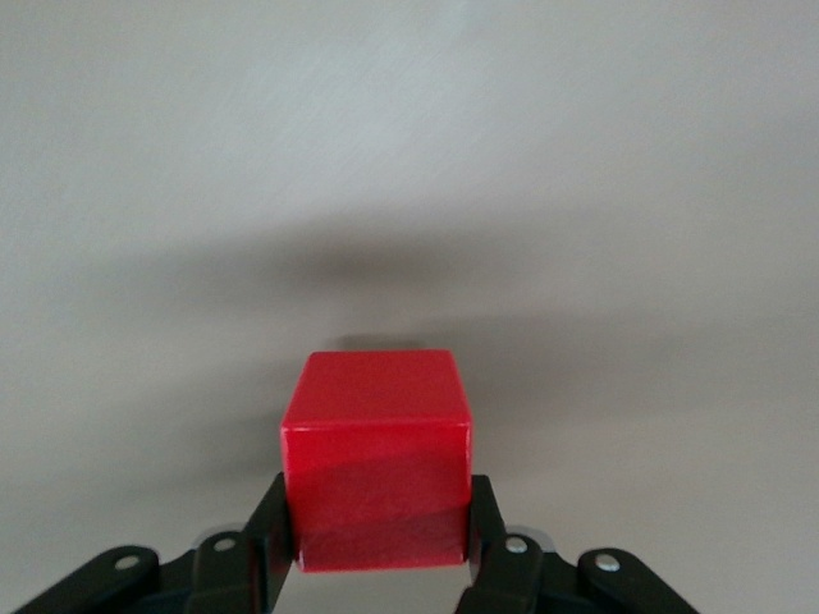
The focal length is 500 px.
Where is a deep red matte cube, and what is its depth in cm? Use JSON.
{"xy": [376, 427], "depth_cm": 12.8}
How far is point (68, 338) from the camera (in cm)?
20.0
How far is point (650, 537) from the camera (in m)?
0.251
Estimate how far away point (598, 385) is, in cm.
22.5
